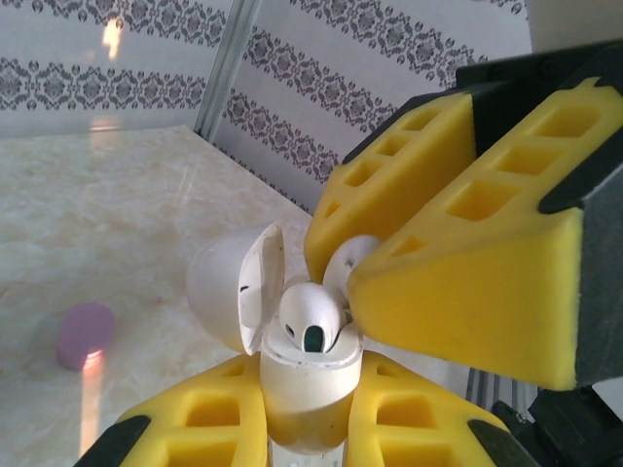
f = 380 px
The estimated width of the white earbud at pixel column 312, row 318 is 0.6 inches.
In camera coordinates, the white earbud at pixel column 312, row 318 has a depth of 2.8 inches.
The camera is separated from the lid at pixel column 235, row 277 by 2.8 inches.
The white earbud at pixel column 312, row 318 lies at a distance from the lid at pixel column 235, row 277 of about 0.6 inches.
